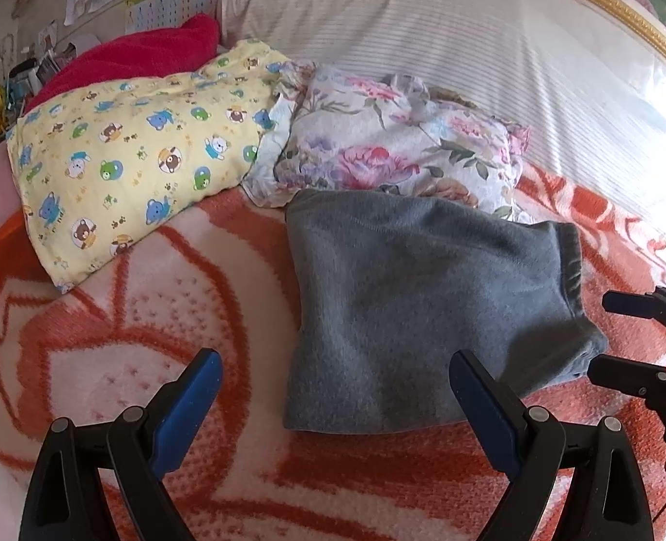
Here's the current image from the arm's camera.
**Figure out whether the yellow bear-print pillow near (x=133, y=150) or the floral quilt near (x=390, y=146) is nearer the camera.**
the yellow bear-print pillow

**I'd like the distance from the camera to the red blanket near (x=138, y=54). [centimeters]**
approx. 34.4 centimeters

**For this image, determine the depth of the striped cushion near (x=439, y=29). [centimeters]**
approx. 36.7 centimeters

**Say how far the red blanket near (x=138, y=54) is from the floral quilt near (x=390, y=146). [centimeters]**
approx. 48.8 centimeters

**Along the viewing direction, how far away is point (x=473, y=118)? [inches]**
approx. 16.3 inches

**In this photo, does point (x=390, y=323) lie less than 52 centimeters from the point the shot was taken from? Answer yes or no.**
yes

